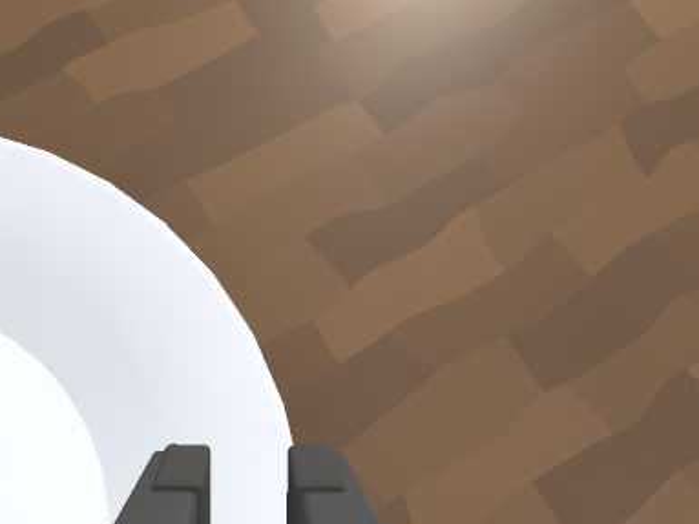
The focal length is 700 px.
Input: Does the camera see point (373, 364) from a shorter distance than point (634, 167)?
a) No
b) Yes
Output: b
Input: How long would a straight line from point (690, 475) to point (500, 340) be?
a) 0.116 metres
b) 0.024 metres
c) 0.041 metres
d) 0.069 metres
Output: d
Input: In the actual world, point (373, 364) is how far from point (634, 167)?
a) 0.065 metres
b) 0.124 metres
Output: b
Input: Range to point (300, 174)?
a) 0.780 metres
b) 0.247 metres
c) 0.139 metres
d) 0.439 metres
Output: b
